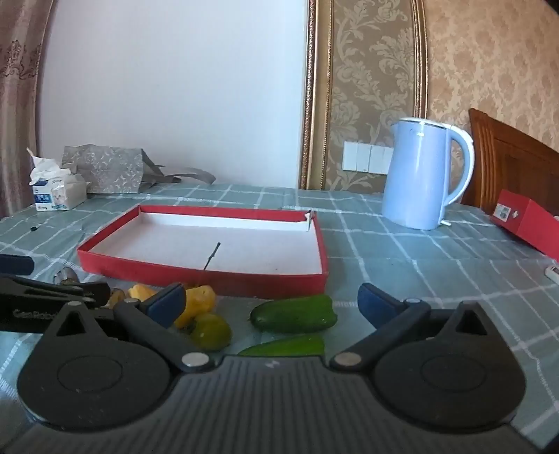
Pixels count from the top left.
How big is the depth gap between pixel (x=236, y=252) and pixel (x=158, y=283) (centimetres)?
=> approximately 9.2 centimeters
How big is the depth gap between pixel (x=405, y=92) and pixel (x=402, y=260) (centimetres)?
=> approximately 31.6 centimeters
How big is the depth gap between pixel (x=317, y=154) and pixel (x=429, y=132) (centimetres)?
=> approximately 31.6 centimeters
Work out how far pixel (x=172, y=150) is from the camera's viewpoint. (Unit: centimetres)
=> approximately 86.7 centimeters
